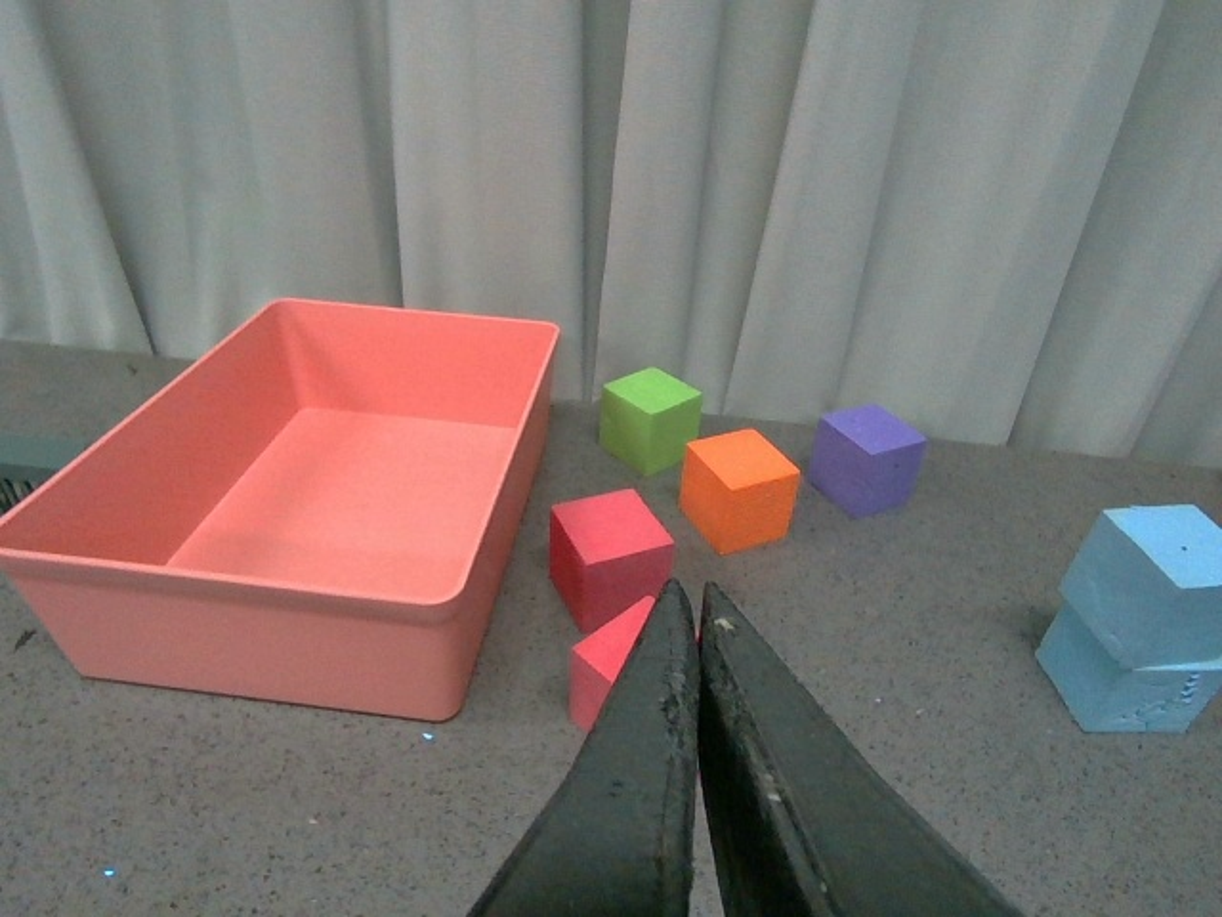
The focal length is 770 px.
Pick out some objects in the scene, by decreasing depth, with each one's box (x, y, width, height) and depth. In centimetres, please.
gray curtain: [0, 0, 1222, 466]; 60.8 cm
green cube: [600, 369, 103, 107]; 60.5 cm
purple cube: [808, 405, 118, 113]; 57.5 cm
pink plastic bin: [0, 300, 559, 420]; 56.8 cm
orange cube: [680, 430, 120, 124]; 51.7 cm
red block: [550, 489, 124, 143]; 45.3 cm
light blue cube: [1037, 606, 185, 128]; 42.1 cm
light blue cube: [1062, 504, 160, 165]; 38.3 cm
red block: [569, 596, 86, 136]; 38.2 cm

